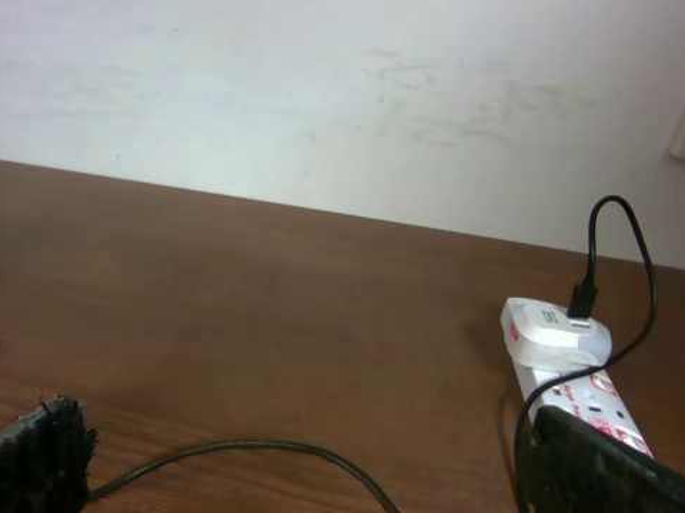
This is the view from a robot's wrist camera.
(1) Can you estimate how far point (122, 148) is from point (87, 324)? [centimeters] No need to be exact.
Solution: 34cm
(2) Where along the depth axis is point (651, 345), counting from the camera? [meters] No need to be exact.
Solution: 0.46m
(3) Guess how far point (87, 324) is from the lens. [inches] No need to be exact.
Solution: 14in
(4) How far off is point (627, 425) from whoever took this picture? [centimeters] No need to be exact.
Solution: 32cm
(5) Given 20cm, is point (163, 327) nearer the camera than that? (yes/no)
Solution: no
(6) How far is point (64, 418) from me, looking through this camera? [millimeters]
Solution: 83mm
